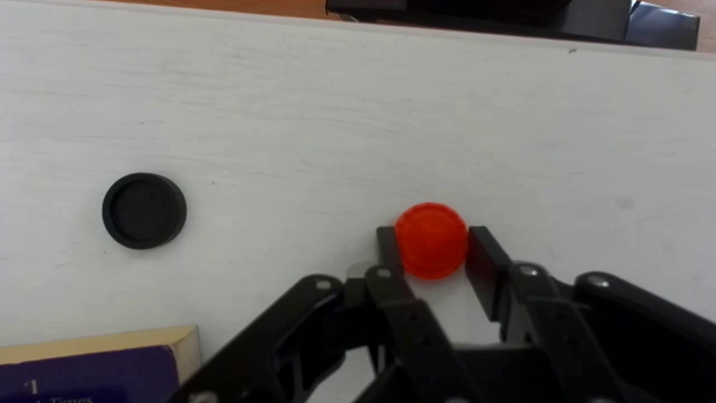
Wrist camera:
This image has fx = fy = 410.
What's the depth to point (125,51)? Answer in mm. 176 mm
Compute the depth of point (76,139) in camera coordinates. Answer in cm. 17.4 cm
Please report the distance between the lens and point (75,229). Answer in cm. 17.3 cm
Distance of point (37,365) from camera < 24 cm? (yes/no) yes
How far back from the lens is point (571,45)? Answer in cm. 17.8 cm
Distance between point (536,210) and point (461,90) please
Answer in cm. 6.1 cm
